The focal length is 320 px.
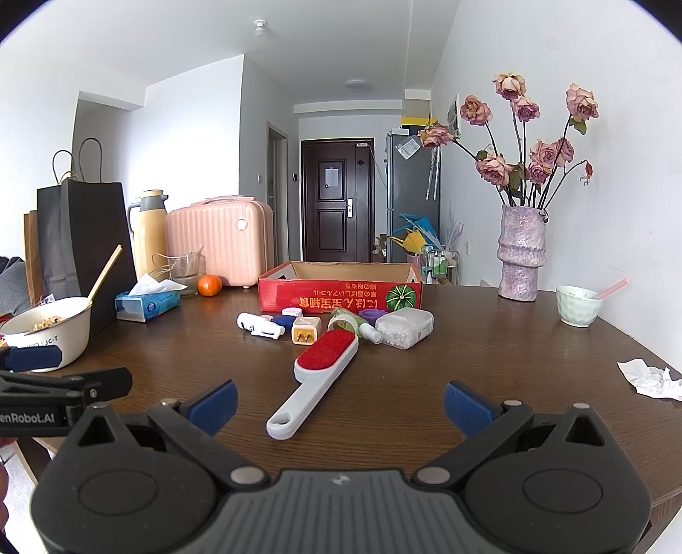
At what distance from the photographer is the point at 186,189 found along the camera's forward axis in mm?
2872

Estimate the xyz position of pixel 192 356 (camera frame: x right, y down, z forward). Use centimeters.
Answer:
(-22.7, 7.3, 44.4)

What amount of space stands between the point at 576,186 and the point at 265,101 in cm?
362.6

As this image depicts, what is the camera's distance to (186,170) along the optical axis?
9.229 feet

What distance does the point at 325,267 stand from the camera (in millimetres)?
831

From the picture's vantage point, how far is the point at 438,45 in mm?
2046

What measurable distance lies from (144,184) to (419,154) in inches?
119.88

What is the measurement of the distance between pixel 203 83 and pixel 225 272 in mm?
3051

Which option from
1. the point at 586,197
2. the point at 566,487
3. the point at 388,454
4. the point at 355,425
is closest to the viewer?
the point at 566,487

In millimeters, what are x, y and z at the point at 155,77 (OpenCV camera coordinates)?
(-2126, -2629, 2414)

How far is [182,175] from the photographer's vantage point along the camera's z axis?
2.83m

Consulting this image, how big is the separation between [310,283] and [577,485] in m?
0.58

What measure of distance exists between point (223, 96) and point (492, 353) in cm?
337.1

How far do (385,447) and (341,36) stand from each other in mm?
3266

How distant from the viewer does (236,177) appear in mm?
2791

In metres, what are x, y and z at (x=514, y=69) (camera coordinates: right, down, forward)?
(0.732, -1.015, 0.908)

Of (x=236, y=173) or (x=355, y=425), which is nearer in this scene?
(x=355, y=425)

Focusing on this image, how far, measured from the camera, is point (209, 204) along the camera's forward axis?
2.631 feet

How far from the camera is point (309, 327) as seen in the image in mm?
481

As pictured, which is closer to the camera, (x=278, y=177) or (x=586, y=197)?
(x=586, y=197)

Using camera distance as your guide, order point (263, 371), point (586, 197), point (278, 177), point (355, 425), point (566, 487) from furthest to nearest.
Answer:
1. point (278, 177)
2. point (586, 197)
3. point (263, 371)
4. point (355, 425)
5. point (566, 487)

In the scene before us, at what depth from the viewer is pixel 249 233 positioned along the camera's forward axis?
0.78m
